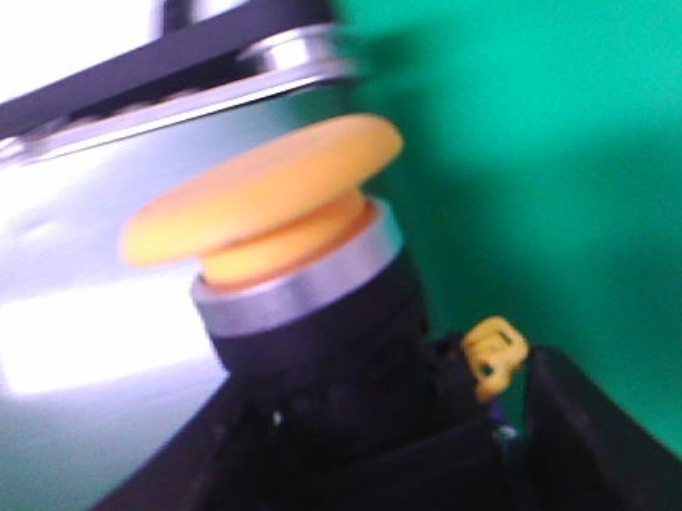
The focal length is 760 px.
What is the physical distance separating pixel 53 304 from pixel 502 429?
5.30 inches

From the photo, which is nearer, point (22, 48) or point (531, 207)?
point (531, 207)

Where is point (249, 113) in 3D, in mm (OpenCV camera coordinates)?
(-22, -34, 182)

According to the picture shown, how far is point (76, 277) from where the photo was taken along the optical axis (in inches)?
7.47

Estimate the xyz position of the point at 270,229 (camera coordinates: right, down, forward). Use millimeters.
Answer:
(-8, -3, 92)

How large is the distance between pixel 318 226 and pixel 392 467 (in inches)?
1.20

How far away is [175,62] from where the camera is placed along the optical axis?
0.628 ft

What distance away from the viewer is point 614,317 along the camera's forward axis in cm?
23.4

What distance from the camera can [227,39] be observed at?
0.187 meters

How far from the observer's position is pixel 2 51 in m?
0.266

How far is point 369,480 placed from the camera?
9.6 centimetres

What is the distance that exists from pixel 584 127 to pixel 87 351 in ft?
0.521

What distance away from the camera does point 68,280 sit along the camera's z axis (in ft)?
0.623

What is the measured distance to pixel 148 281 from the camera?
186 mm

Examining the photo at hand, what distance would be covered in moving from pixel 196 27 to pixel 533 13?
0.365 ft

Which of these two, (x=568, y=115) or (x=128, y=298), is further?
(x=568, y=115)

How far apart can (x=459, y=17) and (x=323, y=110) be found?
8.7 cm

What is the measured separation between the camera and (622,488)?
0.072 m

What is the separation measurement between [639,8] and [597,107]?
0.113 ft

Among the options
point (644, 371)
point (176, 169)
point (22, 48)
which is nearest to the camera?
point (176, 169)

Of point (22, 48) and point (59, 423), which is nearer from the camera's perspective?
point (59, 423)

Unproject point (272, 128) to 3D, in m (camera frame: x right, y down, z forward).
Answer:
(-0.016, -0.030, 0.181)

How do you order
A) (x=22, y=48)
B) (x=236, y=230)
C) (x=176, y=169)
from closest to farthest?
(x=236, y=230)
(x=176, y=169)
(x=22, y=48)
